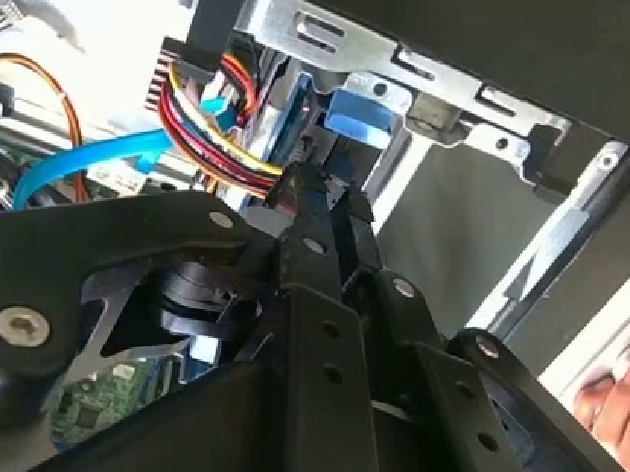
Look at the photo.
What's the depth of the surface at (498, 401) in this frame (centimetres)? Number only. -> 11.2
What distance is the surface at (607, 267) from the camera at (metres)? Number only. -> 0.163
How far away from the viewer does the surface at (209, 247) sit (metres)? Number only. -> 0.106
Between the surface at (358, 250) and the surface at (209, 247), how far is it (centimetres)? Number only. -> 4.2
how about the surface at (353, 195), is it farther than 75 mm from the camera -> yes
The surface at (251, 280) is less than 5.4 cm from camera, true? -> no
